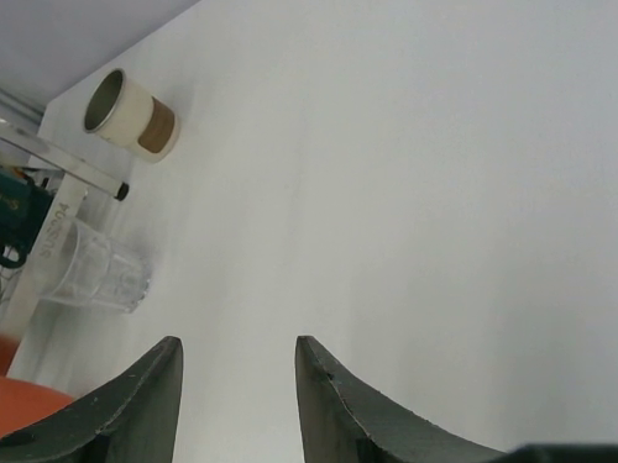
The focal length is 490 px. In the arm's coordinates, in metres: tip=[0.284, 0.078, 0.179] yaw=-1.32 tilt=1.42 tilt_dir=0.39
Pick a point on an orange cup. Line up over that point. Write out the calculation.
Orange cup: at (0, 405)
Where the gripper would land: (441, 429)
Offset right in the image ≈ -0.336 m
Offset up in the image ≈ 0.048 m
Image right, in the arm's axes = (cos(yaw), sin(yaw)) = (cos(-1.32), sin(-1.32)) = (0.248, -0.969)
Image up, in the arm's axes = (-sin(yaw), cos(yaw)) = (0.969, 0.248)
Move = offset right × image right + offset up × image up = -0.336 × (0.248, -0.969) + 0.048 × (0.969, 0.248) = (-0.037, 0.337) m
Goal = tip + move = (0.284, 0.078) + (-0.037, 0.337) = (0.247, 0.415) m
Length of the move = √((-0.037)² + 0.337²) = 0.339 m
Lined up before the move (within 0.02 m)? 0.339 ≥ 0.02, so no
